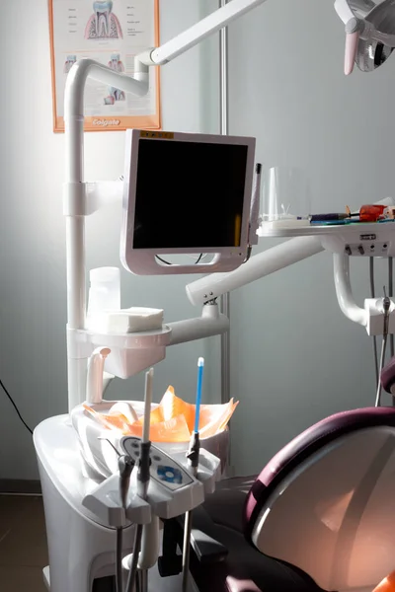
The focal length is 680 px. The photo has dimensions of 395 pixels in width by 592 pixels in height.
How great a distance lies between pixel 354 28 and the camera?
4.73ft

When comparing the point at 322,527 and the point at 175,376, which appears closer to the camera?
the point at 322,527

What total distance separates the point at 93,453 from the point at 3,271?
1.66m

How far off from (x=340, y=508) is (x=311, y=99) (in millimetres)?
1934

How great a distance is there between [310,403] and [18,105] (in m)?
1.74

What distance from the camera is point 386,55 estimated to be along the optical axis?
159 cm

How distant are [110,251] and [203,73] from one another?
82 centimetres

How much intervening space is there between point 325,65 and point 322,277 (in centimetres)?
85

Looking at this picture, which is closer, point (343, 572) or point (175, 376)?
point (343, 572)

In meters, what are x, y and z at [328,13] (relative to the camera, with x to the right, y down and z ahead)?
(0.51, -1.11, 2.66)

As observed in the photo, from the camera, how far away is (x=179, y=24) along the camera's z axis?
2.71 metres

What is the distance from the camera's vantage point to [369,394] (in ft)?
9.28

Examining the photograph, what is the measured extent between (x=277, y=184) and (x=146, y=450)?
1.54 m

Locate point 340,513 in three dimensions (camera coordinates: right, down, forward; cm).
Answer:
(25, 38, 118)

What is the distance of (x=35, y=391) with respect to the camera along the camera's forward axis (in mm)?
2949

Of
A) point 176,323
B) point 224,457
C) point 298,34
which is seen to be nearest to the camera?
point 224,457

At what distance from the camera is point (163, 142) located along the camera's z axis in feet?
4.80

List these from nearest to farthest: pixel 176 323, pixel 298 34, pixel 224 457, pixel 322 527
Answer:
pixel 322 527 → pixel 224 457 → pixel 176 323 → pixel 298 34

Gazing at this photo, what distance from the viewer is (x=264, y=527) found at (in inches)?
45.7

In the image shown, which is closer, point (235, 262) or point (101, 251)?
point (235, 262)

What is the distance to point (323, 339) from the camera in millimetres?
2828

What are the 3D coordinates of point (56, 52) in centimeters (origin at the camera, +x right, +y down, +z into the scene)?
(-57, -98, 275)

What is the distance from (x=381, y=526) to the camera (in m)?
1.21
